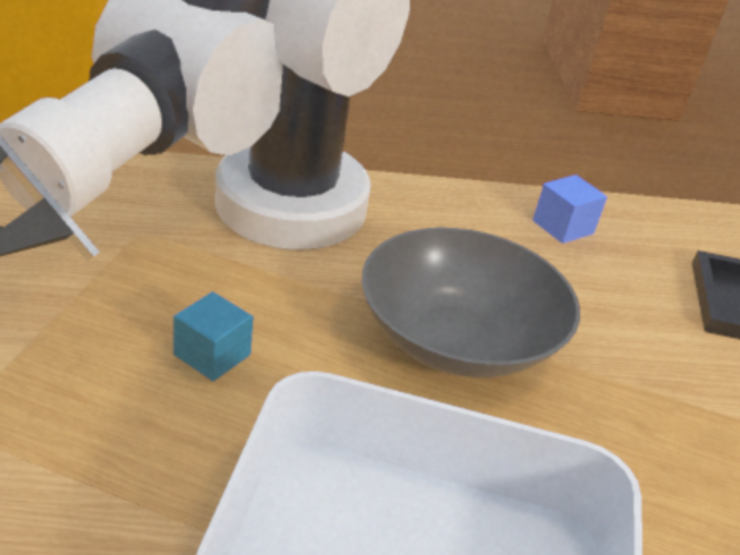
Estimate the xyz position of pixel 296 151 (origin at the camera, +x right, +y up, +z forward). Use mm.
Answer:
(-56, 96, 669)

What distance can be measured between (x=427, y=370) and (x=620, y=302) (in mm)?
186

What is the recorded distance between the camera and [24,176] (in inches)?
20.01

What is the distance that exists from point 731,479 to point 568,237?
0.837 ft

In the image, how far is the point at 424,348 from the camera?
0.56 metres

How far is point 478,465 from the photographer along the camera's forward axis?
51.4 cm

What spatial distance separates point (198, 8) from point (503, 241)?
0.28 metres

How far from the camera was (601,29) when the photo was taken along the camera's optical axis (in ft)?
8.26

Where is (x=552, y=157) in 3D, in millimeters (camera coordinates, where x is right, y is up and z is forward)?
(486, 320, 2420)

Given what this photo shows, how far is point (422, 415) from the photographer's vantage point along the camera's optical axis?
0.50 m

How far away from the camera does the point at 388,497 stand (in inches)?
20.08

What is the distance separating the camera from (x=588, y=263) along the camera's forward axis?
739mm

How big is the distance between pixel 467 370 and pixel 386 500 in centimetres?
10.3

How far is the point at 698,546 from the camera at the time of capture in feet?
1.71
